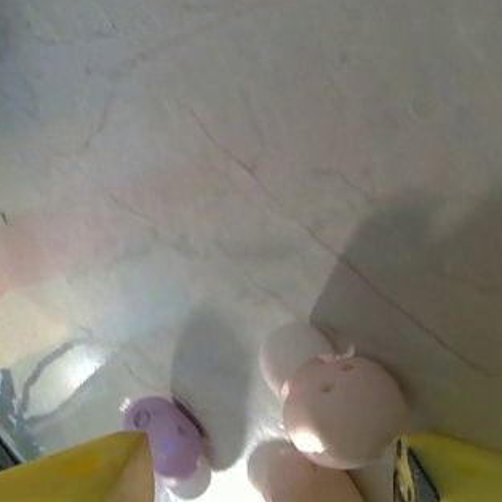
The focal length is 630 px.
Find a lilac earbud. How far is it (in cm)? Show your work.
Position in the image: (176, 440)
Edges: (142, 400), (196, 477)
Apparent size = √((196 − 142)² + (477 − 400)²) = 94 px
True size ≈ 2.3 cm
Distance = focal length × true size ÷ apparent size = 630 × 2.3 ÷ 94 = 15.4 cm
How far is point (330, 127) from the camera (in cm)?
8.5
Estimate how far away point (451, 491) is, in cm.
7.2
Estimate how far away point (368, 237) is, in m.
0.09
